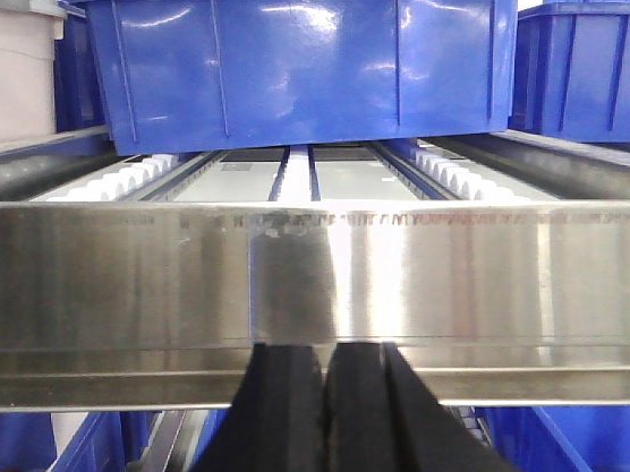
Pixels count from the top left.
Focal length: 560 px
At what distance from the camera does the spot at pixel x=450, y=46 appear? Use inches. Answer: 23 in
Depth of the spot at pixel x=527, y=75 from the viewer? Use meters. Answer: 0.79 m
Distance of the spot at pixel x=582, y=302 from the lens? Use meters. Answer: 0.25 m
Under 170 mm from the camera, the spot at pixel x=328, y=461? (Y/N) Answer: Y
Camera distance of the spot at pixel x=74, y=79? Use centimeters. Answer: 66 cm
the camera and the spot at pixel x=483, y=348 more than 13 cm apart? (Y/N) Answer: Y
